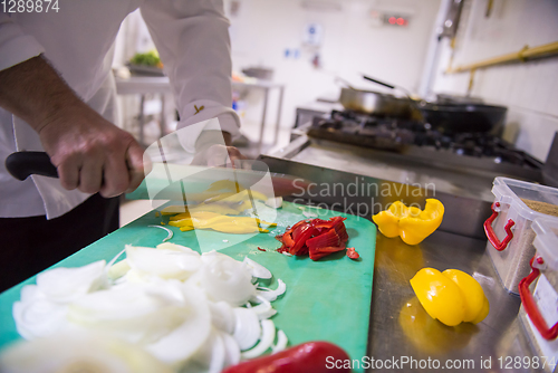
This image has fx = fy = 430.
Q1. Not the length, the width: how wide is the knife near <166, 174>?
A1. Roughly 0.04 m.

Q2. Checking: how far is the knife near <166, 174> from the frying pan near <457, 114>?
A2. About 0.75 m, straight-line.

Q3. Next: overall length of the knife near <166, 174>.
A3. I make the knife near <166, 174> about 0.38 m.

Q4. depth check: the frying pan near <457, 114> vs the knife near <166, 174>, which is farther
A4. That would be the frying pan.

